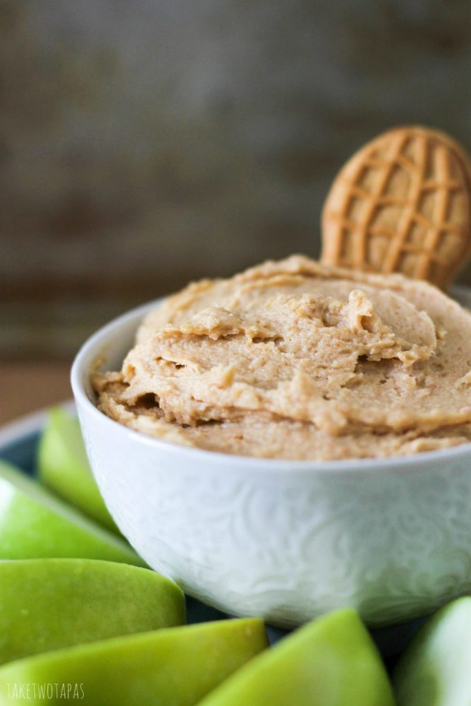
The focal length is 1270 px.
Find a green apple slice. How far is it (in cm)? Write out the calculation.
Position in the image: (70, 466)
Opposite edges: (48, 413), (109, 529)
Span in the image = sqrt((109 - 48)**2 + (529 - 413)**2) = 131 px
Real span ~ 4.0 cm
Distance = focal length * real span / span in the image = 1270 * 4.0 / 131 = 38.8 cm
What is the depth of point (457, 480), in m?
0.295
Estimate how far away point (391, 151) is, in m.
0.388
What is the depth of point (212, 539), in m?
0.304
